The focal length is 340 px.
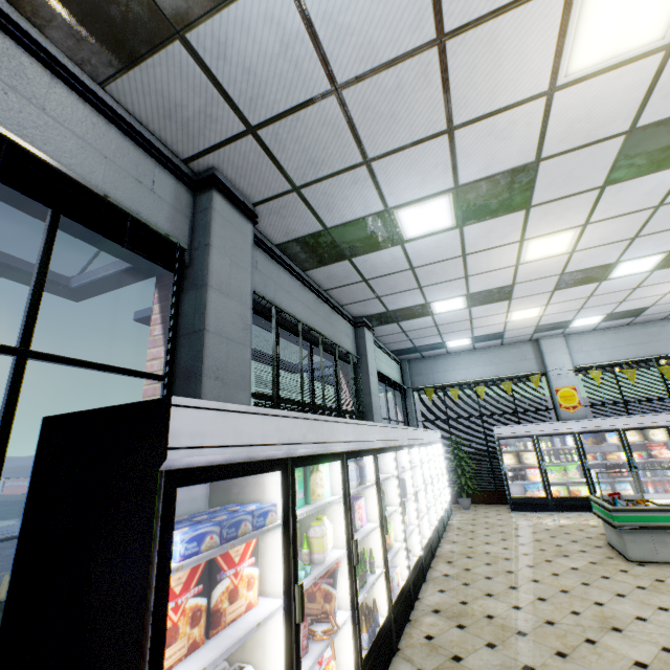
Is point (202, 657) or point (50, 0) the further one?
point (50, 0)

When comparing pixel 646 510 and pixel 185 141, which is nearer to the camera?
pixel 185 141

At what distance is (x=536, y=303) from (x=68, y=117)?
29.2 ft

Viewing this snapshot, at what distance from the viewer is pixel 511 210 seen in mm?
4695

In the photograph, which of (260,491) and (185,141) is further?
(185,141)

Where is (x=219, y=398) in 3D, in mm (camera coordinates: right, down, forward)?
(-1051, 575, 3043)

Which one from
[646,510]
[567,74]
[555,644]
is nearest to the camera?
[567,74]

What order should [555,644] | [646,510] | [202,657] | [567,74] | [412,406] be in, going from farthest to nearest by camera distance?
[412,406], [646,510], [555,644], [567,74], [202,657]

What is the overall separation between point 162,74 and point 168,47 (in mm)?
231

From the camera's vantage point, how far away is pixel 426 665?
3.22 meters

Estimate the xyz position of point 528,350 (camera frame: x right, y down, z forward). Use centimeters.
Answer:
(652, 51, 1131)

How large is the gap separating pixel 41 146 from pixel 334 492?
348cm

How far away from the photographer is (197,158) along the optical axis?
351 cm

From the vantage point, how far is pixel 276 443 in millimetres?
2131

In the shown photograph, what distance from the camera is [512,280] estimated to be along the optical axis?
22.3 feet

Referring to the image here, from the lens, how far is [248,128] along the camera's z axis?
3227mm

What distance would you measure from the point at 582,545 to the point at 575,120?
703 cm

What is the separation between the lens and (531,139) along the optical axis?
3580 mm

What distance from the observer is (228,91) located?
2.89 m

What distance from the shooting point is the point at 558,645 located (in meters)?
3.38

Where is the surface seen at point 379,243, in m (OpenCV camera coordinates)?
(0.69, -1.43, 5.23)

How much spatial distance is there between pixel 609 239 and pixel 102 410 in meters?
7.21

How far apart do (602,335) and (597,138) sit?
922cm
